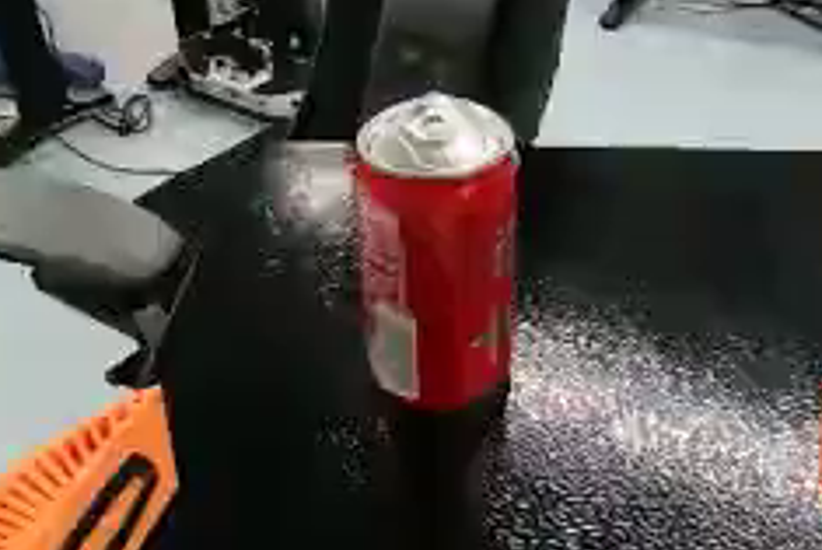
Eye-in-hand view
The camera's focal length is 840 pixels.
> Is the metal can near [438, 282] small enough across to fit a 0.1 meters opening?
yes
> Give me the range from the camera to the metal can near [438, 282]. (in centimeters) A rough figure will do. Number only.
28
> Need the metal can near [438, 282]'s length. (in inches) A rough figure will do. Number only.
5
